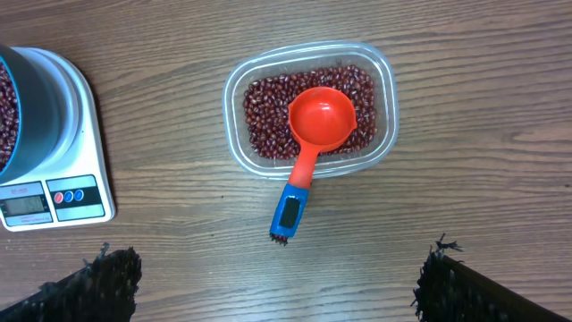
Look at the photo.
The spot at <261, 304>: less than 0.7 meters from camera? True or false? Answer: True.
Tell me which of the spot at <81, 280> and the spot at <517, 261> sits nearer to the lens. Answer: spot at <81, 280>
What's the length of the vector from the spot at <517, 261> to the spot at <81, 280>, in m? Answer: 0.413
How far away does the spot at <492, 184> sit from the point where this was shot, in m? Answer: 0.322
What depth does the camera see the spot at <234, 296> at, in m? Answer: 0.366
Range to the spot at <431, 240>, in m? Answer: 0.333
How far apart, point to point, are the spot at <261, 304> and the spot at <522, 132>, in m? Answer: 0.361
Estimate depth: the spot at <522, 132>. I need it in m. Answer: 0.314
